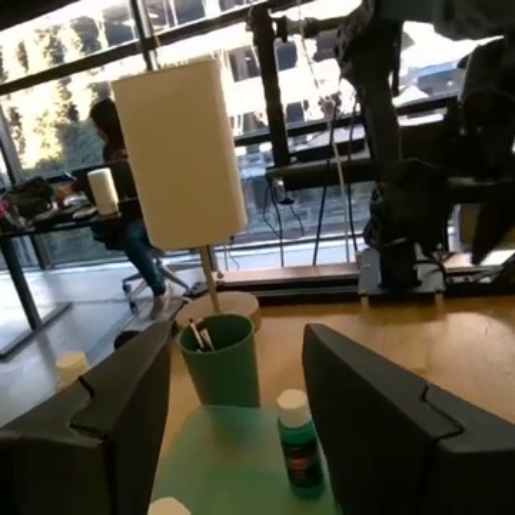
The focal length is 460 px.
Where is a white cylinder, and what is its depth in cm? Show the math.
Position in the image: (100, 176)
Edge pixels: (98, 171), (110, 213)
Size in the image = sqrt((110 - 98)^2 + (213 - 171)^2) = 44 px
Real size ≈ 21.6 cm
Distance = focal length * real size / size in the image = 460 * 21.6 / 44 = 225.8 cm
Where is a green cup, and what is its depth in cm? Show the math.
Position in the image: (222, 366)
Edge pixels: (187, 365), (255, 359)
Size in the image = sqrt((255 - 187)^2 + (365 - 359)^2) = 68 px
Real size ≈ 7.3 cm
Distance = focal length * real size / size in the image = 460 * 7.3 / 68 = 49.4 cm
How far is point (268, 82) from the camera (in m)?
1.20
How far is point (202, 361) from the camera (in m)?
0.47
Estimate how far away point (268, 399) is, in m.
0.57
